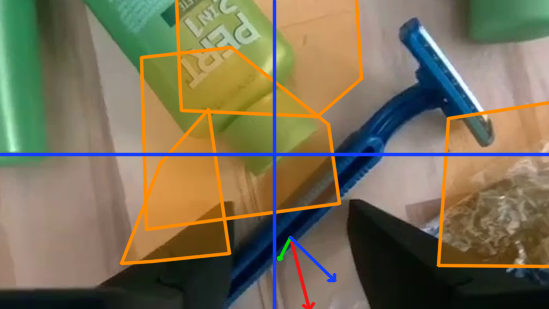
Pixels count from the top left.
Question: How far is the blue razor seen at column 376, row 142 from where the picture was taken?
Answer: Approximately 0.096 m

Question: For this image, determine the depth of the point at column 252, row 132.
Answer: Approximately 0.084 m

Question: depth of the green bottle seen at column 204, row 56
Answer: Approximately 0.079 m

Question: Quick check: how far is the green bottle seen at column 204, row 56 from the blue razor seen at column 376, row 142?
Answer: Approximately 0.051 m

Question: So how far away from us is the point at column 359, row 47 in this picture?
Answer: Approximately 0.102 m

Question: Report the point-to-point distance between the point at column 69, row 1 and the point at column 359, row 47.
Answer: Approximately 0.090 m

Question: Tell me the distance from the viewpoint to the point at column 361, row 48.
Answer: Approximately 0.102 m

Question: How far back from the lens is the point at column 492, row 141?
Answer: Approximately 0.096 m

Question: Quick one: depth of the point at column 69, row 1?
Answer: Approximately 0.105 m

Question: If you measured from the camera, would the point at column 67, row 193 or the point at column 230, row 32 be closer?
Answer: The point at column 230, row 32

